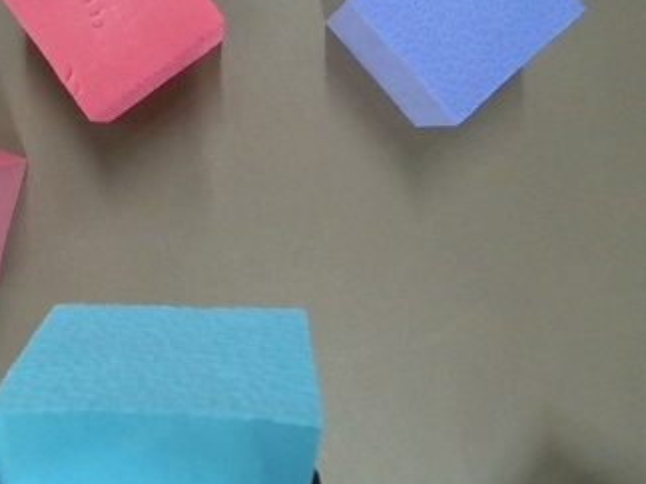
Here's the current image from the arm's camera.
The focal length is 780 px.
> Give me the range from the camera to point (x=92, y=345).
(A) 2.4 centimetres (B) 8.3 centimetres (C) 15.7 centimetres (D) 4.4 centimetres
C
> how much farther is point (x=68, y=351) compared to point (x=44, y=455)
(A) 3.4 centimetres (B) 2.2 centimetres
B
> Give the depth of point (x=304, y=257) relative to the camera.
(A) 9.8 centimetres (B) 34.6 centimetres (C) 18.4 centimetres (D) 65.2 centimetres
B
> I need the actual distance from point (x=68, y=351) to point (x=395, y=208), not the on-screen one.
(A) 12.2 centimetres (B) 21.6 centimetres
B
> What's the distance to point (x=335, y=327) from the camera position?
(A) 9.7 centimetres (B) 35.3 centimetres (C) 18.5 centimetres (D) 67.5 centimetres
B
